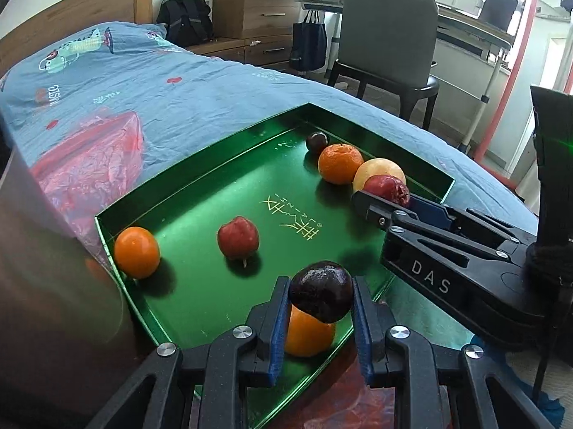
Suppose a depth sensor's output is colored so far things are bright and near things are dark. Which of the dark purple fruit near (320, 289) or the small red fruit near (238, 239) shows up brighter? -> The small red fruit
A helper must lay a rope straight from the camera to one object. Which requires the shortest rope, the dark purple fruit near (320, 289) or the small red fruit near (238, 239)? -> The dark purple fruit
